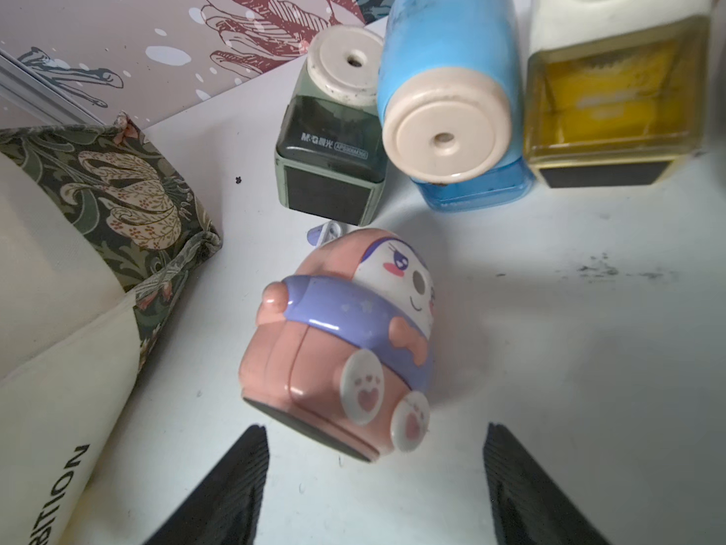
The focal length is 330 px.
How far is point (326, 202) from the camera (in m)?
0.19
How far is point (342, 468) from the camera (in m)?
0.15
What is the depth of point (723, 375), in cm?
10.8
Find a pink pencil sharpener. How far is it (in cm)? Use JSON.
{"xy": [337, 357], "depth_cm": 10.2}
